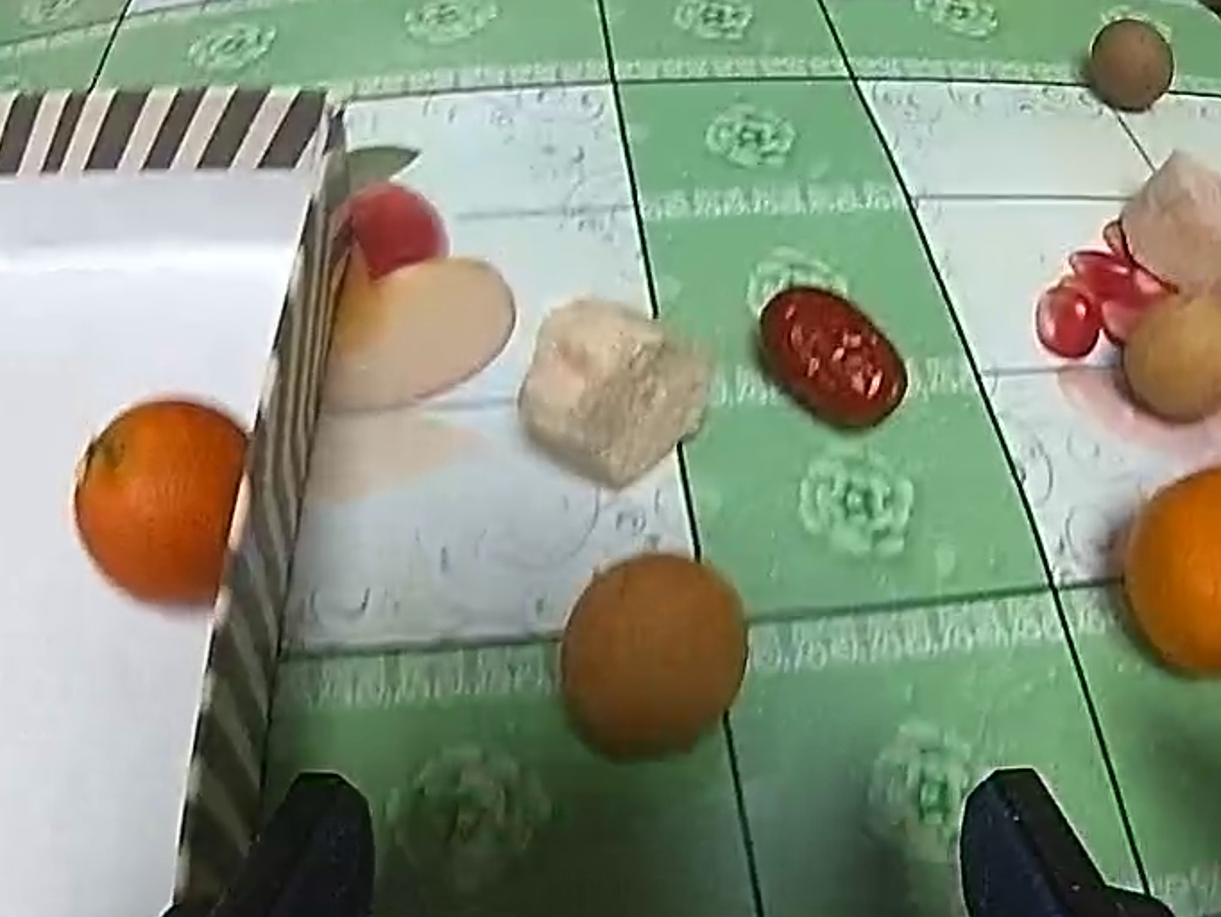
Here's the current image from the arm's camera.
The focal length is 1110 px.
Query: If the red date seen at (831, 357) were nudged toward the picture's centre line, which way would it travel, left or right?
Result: left
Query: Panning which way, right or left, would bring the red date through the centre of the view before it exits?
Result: right
